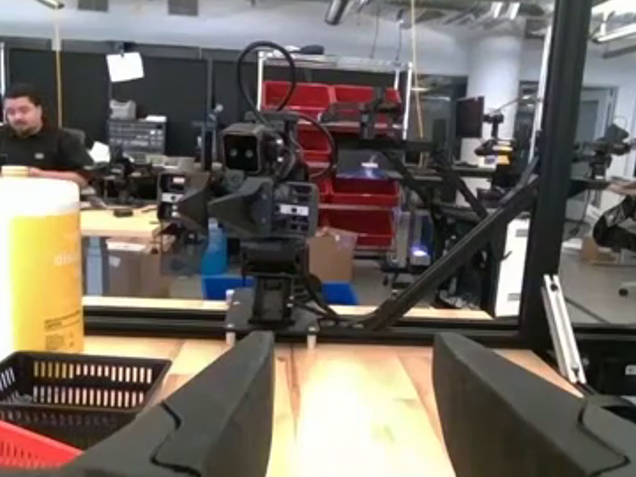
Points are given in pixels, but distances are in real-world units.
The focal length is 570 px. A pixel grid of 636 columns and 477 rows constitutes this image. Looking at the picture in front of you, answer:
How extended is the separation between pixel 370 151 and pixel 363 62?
1676mm

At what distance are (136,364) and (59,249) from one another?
137mm

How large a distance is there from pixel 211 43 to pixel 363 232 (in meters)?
2.011

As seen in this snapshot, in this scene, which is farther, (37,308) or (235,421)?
(37,308)

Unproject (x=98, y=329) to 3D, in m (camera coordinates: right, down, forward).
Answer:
(-0.293, 0.121, 0.748)

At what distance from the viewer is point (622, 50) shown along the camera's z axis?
4887mm

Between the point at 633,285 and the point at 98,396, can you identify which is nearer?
the point at 98,396

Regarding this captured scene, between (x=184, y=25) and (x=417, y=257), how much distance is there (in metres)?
2.691

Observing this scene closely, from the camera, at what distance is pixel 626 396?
791 mm

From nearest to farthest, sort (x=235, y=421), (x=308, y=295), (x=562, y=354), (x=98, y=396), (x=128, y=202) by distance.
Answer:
(x=235, y=421) → (x=98, y=396) → (x=562, y=354) → (x=308, y=295) → (x=128, y=202)

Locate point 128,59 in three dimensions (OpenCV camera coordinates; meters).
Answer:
(-1.390, -1.307, 4.196)

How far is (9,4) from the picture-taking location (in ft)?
15.040

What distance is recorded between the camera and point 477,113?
3694 millimetres

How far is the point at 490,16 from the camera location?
495.3 centimetres

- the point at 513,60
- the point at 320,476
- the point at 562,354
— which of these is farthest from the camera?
the point at 513,60

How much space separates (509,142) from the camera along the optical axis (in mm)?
3745

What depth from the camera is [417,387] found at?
0.639 meters

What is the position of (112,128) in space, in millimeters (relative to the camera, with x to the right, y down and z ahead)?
(-1500, -801, 4160)

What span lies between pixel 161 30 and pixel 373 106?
2.337 meters

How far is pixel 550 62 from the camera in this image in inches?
29.00

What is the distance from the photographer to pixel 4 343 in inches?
21.31

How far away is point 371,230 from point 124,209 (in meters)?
2.615

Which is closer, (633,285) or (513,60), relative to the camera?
(633,285)
